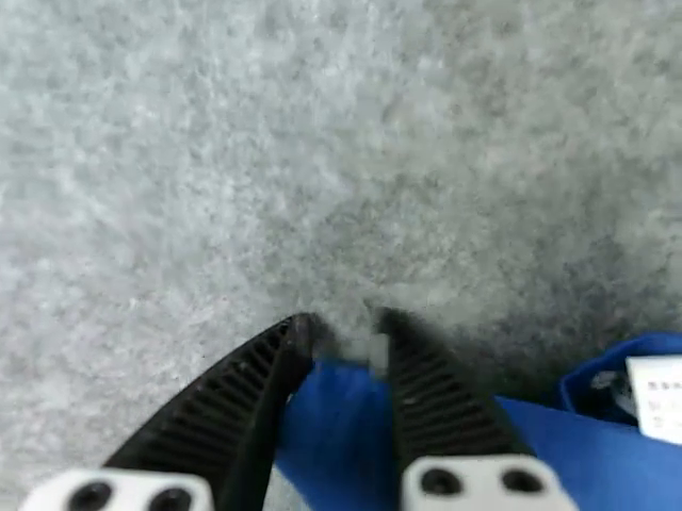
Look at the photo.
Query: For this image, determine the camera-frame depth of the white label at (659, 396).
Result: About 100 millimeters.
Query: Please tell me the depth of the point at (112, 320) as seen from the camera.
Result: About 114 millimeters.
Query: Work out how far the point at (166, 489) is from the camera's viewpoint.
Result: About 73 millimeters.
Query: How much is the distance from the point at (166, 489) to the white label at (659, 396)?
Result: About 96 millimeters.
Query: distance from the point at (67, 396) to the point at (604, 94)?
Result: About 143 millimeters.
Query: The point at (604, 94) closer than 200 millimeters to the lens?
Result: Yep.
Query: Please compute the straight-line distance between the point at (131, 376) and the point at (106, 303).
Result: About 20 millimeters.
